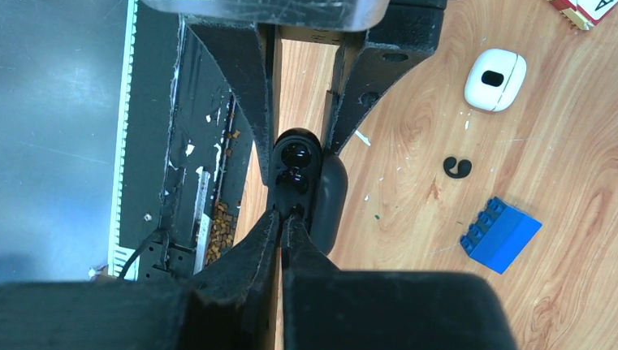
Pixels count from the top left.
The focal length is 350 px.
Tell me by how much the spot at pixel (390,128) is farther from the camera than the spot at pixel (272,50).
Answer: approximately 9.7 inches
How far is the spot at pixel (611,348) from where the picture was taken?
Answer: approximately 15.6 inches
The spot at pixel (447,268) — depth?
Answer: approximately 15.6 inches
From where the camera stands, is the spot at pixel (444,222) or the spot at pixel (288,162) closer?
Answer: the spot at pixel (288,162)
